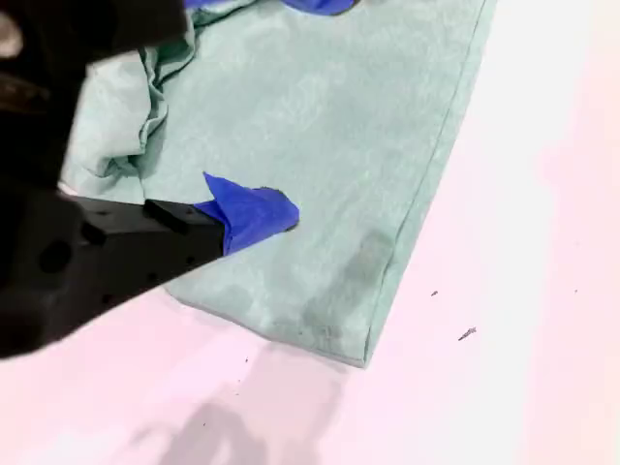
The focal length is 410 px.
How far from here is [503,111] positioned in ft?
0.522

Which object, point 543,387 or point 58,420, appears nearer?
point 543,387

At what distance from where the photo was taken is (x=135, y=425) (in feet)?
0.548

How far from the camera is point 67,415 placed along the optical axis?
17.9 cm

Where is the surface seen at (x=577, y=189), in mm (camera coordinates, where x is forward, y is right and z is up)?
(142, 82, 13)

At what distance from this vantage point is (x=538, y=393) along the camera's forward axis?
0.415 feet

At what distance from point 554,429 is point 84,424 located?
0.174 meters

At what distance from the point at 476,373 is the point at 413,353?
2.0cm

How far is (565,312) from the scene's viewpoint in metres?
0.131

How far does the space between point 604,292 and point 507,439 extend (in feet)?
0.185

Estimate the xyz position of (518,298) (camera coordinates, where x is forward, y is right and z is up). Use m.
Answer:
(0.137, 0.060, -0.027)

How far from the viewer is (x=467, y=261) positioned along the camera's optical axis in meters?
0.146

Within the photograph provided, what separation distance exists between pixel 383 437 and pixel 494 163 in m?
0.111

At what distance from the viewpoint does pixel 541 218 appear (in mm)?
142

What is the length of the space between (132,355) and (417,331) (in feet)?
0.397

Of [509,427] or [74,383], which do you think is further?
[74,383]

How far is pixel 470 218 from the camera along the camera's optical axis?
15.0 cm

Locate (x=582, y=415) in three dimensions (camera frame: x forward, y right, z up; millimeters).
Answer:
(121, 71, -60)

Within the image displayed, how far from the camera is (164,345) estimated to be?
17.6cm

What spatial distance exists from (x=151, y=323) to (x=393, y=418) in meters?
0.110

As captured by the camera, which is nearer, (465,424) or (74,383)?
(465,424)
